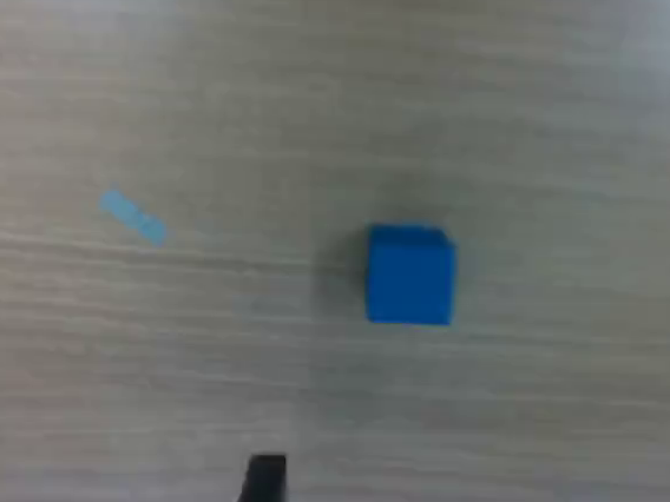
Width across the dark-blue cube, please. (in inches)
1.0 in
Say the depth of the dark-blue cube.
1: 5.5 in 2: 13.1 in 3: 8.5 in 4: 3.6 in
3
